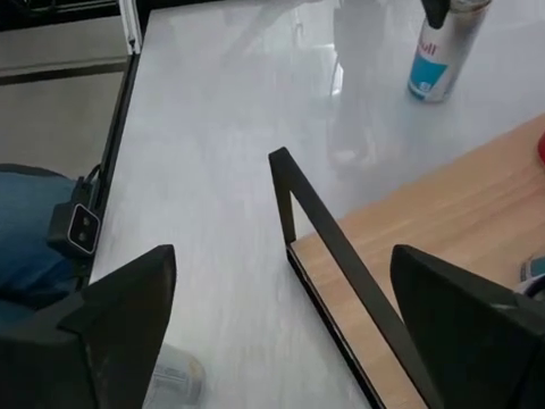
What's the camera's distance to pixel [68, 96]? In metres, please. 1.775 m
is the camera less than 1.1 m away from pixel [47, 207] yes
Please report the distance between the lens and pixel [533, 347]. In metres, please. 0.066 m
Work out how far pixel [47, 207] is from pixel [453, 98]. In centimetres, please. 59.6 cm
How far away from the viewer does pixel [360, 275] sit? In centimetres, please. 17.8 cm
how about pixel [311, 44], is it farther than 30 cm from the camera yes
